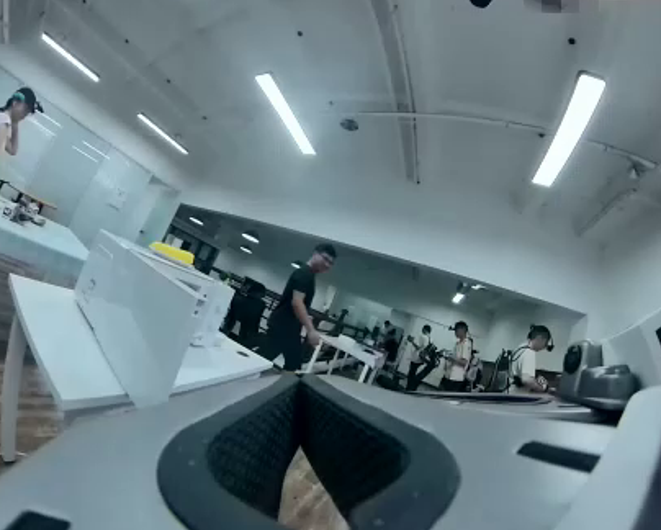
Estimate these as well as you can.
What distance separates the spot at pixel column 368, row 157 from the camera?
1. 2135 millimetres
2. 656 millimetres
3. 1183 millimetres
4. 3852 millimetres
4. 3852 millimetres
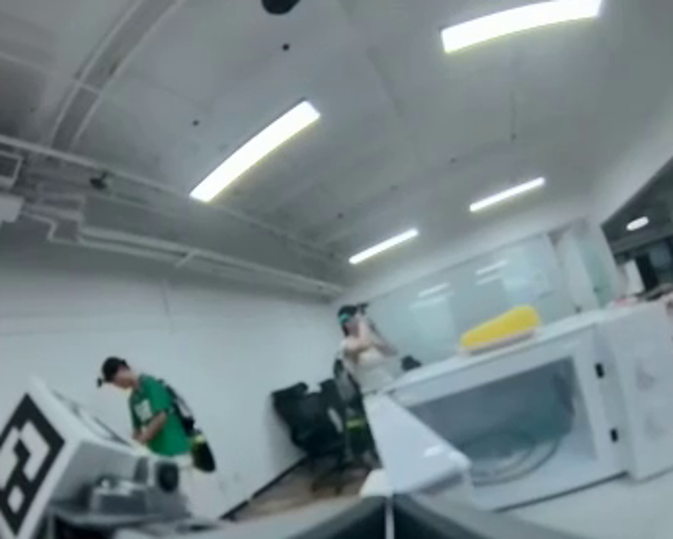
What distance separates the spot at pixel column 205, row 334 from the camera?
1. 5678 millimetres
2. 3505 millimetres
2. 3505 millimetres
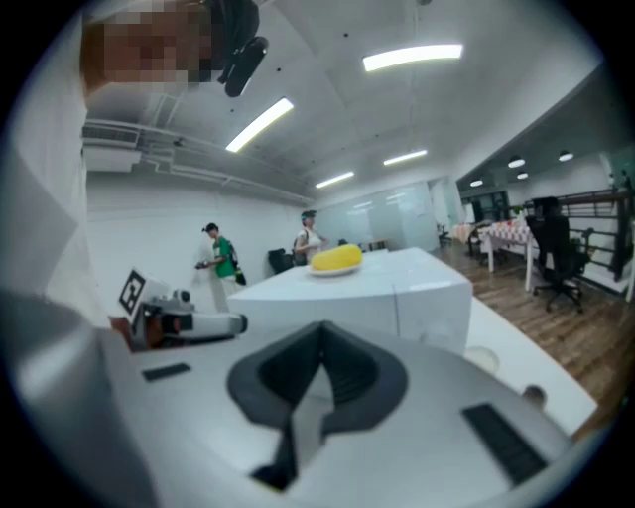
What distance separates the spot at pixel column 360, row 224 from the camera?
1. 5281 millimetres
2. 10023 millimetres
1. 5281 millimetres
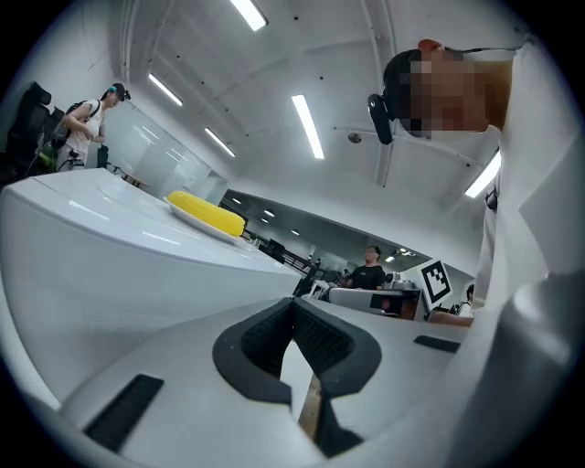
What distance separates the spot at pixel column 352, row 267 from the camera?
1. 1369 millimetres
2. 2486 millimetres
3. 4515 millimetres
3. 4515 millimetres
